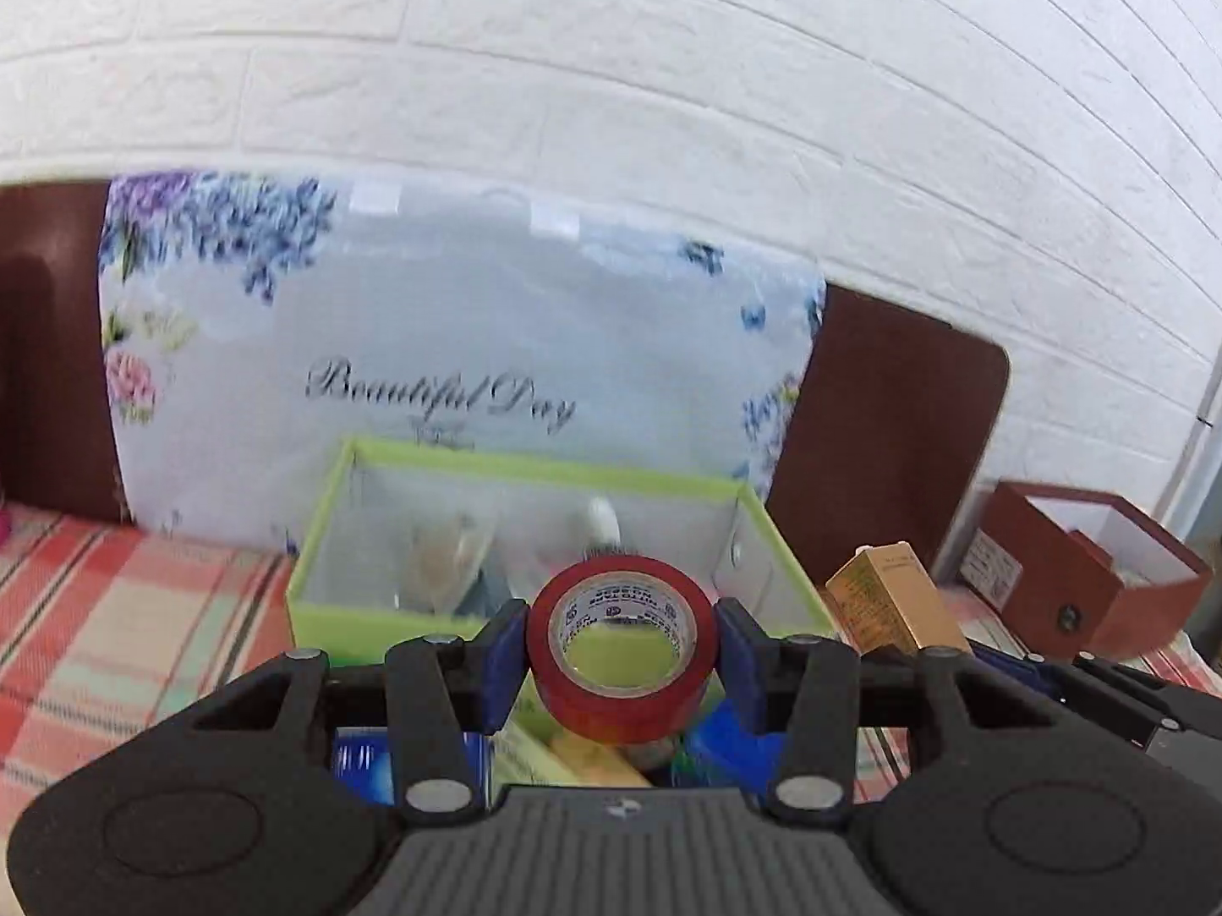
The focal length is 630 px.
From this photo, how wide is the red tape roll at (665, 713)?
4.1 cm
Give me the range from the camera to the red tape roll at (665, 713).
12.6 cm
